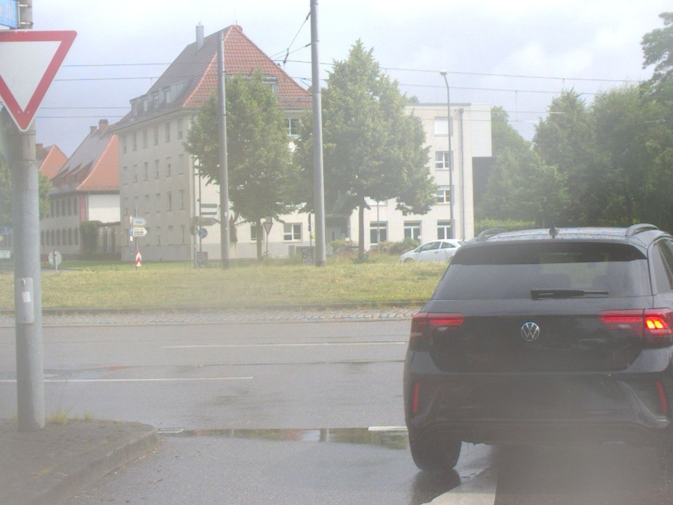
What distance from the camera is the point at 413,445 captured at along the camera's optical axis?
9.84 metres

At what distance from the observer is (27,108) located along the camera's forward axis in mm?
11963

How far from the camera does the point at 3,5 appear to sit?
40.1 feet

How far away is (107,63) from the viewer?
12.1m

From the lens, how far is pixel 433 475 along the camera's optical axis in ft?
32.4

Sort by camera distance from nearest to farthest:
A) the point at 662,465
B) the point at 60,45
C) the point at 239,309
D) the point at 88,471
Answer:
1. the point at 662,465
2. the point at 88,471
3. the point at 60,45
4. the point at 239,309

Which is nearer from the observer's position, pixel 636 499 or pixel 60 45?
pixel 636 499

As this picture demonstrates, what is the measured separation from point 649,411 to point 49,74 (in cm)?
510

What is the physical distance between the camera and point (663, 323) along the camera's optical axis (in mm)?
9449

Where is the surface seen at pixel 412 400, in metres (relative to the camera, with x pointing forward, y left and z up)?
(9.72, -0.44, -0.86)

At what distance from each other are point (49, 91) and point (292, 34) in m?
1.81

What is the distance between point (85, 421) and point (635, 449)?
16.2 ft

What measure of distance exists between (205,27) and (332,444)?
365cm

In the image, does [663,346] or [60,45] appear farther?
[60,45]

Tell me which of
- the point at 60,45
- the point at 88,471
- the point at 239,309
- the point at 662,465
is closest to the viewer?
the point at 662,465

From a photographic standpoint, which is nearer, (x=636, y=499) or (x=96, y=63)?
(x=636, y=499)

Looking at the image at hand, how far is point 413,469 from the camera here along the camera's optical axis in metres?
9.86

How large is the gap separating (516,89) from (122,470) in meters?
18.9

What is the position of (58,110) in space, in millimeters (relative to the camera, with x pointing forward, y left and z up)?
(12142, 2036, 1031)

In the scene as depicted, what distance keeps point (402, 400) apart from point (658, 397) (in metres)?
1.48

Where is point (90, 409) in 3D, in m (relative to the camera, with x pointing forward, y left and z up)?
(12.05, 1.79, -1.13)

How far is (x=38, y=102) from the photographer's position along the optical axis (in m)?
12.0

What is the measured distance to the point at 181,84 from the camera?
1211 cm
